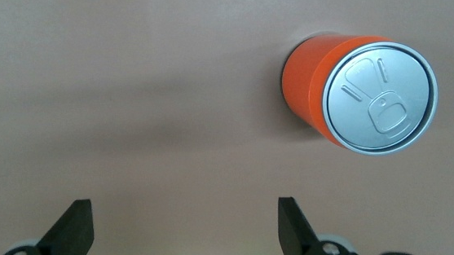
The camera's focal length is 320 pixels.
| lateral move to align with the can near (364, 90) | right by 0.237 m |
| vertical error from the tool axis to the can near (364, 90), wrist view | up by 0.024 m |
